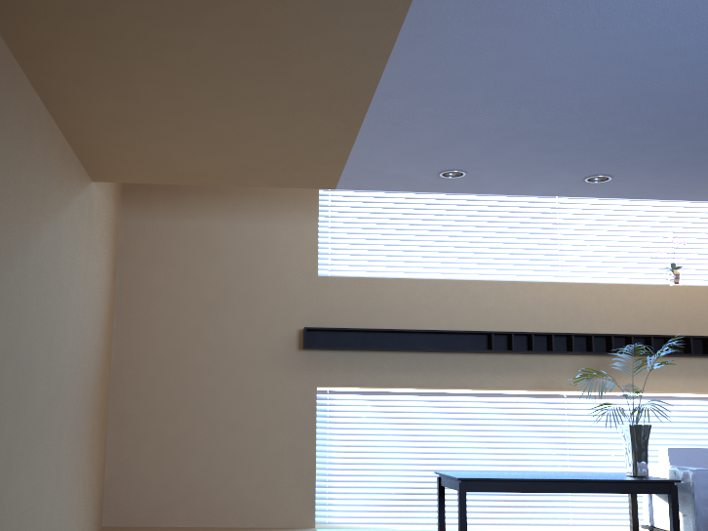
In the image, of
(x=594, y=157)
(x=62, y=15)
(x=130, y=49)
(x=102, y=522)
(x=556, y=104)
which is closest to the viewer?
(x=62, y=15)

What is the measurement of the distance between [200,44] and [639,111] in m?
2.87

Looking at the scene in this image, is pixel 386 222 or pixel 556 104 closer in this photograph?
pixel 556 104

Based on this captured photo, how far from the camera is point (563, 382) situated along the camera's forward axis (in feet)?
30.2

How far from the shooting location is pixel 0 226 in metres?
4.57

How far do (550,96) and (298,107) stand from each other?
1.57m

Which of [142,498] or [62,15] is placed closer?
[62,15]

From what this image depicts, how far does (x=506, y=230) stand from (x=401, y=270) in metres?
1.29

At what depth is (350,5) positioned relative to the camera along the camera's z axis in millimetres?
4173

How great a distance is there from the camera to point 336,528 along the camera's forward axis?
28.3 ft

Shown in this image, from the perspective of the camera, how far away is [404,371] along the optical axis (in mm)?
9013

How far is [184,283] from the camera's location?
8881 mm

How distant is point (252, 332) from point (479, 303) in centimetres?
242

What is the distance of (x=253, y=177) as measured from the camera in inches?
281

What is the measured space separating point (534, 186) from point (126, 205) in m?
4.20

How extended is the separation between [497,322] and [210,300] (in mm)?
3030

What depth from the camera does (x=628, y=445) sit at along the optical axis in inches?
309

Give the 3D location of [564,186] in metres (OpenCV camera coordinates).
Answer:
(1.78, -0.67, 7.45)

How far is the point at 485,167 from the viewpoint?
6873 mm

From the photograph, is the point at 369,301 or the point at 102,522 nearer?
the point at 102,522

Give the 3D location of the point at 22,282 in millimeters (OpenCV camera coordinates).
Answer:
(-1985, 103, 5078)

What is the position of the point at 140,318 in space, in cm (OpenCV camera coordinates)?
(-219, 55, 876)

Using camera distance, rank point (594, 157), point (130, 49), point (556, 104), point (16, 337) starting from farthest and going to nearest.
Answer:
point (594, 157) > point (556, 104) > point (16, 337) > point (130, 49)
